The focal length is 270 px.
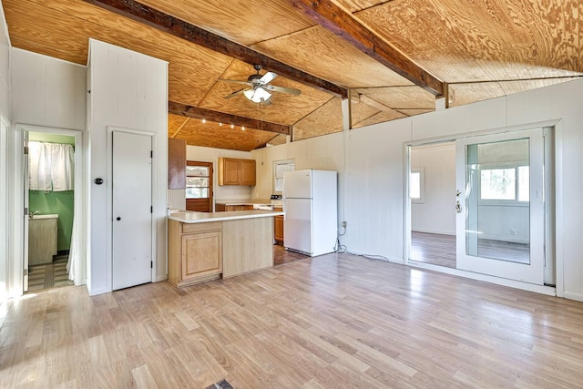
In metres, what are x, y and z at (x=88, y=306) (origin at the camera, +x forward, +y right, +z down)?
(2.96, -2.21, 1.22)

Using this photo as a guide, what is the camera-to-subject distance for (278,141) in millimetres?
7641

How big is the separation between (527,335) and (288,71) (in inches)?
169

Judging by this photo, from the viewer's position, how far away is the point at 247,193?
27.5ft

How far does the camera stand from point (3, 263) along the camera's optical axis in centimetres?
308

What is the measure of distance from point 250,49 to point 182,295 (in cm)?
340

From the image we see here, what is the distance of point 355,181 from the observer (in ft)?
17.3

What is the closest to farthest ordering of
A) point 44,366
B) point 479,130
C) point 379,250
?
point 44,366 → point 479,130 → point 379,250

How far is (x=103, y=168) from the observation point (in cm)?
335

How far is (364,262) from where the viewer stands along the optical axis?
4676 mm

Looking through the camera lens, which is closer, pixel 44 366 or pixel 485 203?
pixel 44 366

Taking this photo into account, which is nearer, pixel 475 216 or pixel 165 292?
pixel 165 292

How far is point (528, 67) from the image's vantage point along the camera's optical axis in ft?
10.6

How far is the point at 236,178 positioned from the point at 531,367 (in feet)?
22.7

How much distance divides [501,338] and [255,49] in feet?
14.1

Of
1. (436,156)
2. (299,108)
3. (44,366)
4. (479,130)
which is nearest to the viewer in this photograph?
(44,366)

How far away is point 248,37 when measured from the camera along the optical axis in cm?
349

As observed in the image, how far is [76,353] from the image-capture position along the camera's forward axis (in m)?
2.11

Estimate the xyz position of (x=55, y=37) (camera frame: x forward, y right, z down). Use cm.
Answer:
(312, -272, -180)

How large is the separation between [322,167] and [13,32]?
16.1 ft

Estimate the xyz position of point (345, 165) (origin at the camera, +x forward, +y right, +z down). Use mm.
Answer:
(5465, 1092, -587)

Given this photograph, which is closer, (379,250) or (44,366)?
(44,366)

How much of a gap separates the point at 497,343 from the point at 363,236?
300cm
